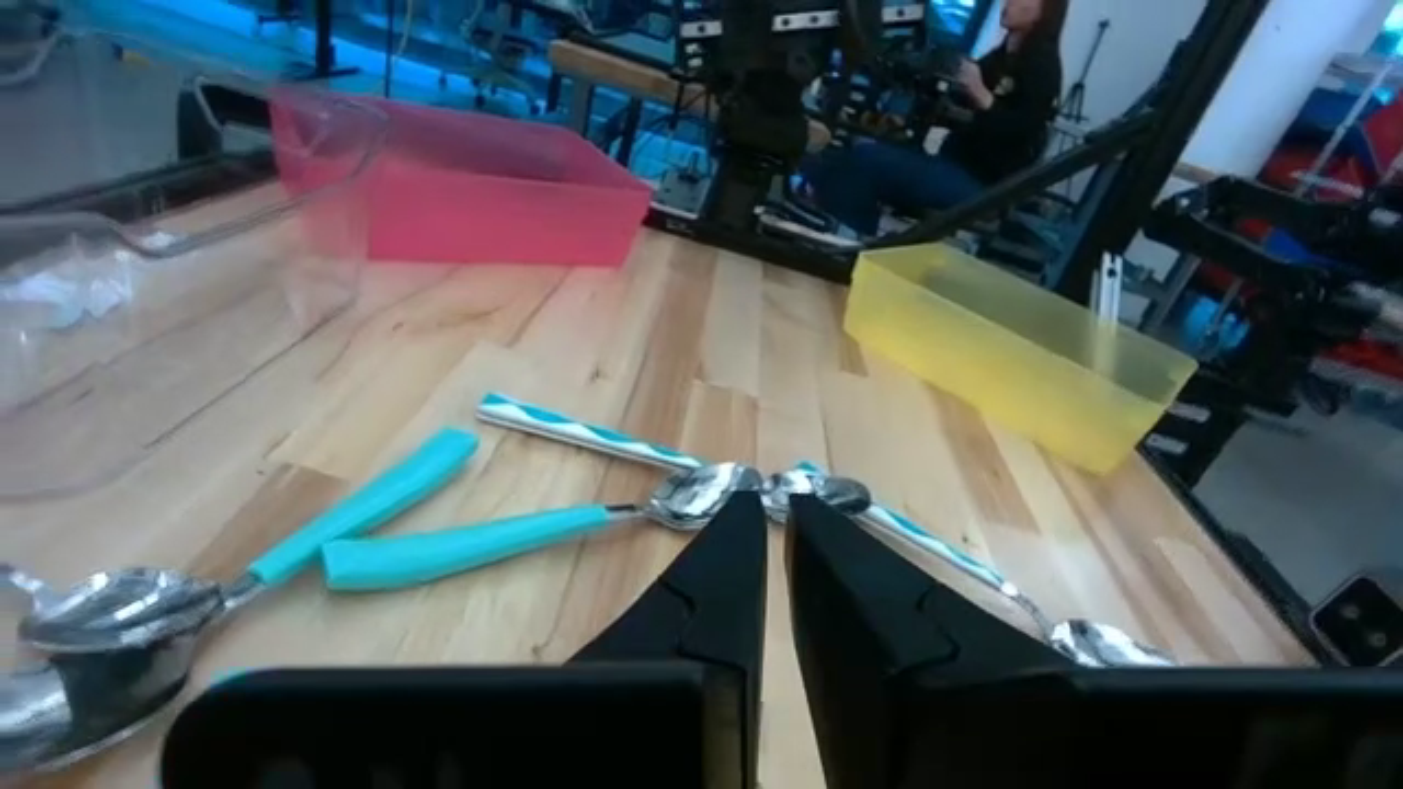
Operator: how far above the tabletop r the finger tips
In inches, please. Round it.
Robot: Roughly 6 inches.
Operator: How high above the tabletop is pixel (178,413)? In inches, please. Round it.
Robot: Roughly 0 inches.
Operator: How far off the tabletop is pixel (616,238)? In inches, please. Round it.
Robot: Roughly 1 inch.
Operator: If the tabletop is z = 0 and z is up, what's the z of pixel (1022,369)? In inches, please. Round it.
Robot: Roughly 2 inches.
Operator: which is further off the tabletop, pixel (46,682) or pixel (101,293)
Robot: Pixel (101,293).
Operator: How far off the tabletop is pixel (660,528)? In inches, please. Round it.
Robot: Roughly 0 inches.
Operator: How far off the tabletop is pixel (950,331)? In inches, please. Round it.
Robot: Roughly 2 inches.
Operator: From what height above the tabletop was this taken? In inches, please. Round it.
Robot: Roughly 8 inches.
